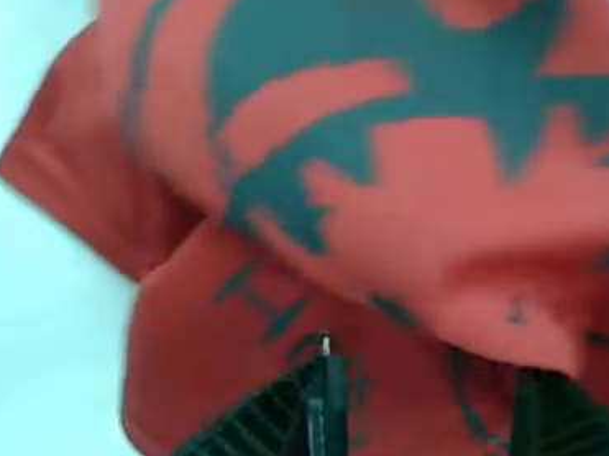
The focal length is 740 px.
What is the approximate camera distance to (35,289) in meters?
0.238

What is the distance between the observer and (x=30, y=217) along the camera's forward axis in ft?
0.779

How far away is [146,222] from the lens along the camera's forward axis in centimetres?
21.0

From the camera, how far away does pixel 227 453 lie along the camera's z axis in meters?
0.104

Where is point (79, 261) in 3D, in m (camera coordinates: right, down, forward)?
(-0.068, 0.011, 0.236)

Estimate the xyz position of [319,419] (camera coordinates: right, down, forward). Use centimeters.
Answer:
(0.2, 3.1, 12.0)

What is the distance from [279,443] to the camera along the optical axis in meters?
0.107

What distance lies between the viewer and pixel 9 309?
0.788 feet

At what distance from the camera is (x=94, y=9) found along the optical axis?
231mm

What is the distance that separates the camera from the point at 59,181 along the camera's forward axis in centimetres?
22.4

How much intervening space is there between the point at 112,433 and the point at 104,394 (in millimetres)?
13

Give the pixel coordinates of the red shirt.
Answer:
(417, 127)
